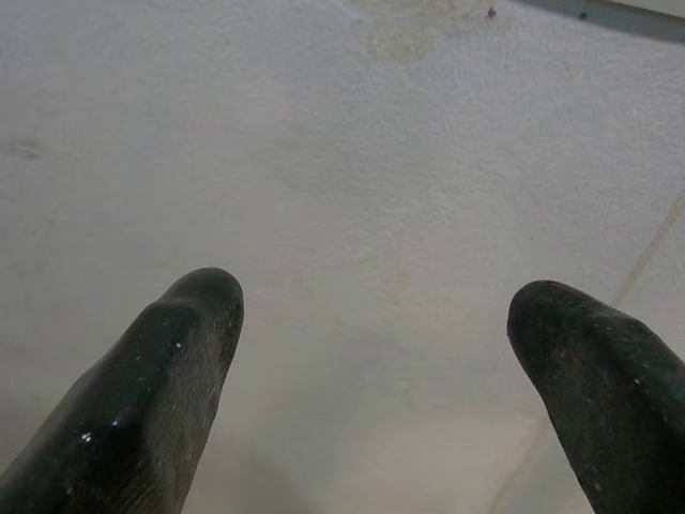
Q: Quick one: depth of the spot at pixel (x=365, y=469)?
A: It's about 46.1cm away.
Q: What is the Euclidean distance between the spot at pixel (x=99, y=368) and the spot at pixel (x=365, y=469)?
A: roughly 45.2cm
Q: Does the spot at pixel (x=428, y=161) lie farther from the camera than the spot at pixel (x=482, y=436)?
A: no
